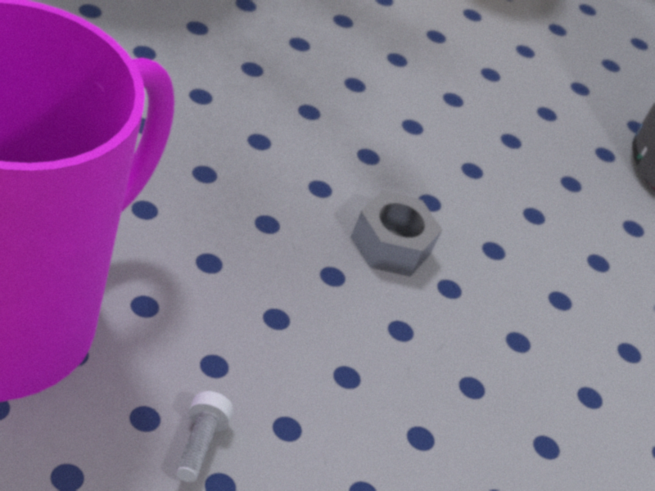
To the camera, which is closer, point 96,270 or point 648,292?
point 96,270

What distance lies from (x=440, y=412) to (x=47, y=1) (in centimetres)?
28.2

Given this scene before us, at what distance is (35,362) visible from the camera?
0.42 m

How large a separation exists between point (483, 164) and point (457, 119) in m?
0.03

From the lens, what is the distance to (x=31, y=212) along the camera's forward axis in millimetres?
360

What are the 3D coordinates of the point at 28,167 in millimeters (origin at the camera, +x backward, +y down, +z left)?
(-347, -23, 86)

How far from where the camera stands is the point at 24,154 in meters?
0.44

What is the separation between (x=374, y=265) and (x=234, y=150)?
0.285ft

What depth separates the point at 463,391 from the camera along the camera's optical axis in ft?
1.60

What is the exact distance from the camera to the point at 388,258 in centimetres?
51.7

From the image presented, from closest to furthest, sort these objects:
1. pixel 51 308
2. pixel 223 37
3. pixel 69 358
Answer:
pixel 51 308, pixel 69 358, pixel 223 37

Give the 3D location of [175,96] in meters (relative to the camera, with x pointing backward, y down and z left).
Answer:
(-0.565, -0.070, 0.071)

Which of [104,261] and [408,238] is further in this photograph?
[408,238]

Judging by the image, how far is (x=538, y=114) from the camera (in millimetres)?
635

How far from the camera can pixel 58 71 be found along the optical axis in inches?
16.35

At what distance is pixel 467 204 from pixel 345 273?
85mm

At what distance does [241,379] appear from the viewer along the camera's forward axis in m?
0.46

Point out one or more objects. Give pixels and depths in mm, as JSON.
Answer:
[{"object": "nut", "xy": [400, 222], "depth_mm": 538}, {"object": "mug", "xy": [70, 199], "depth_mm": 364}]
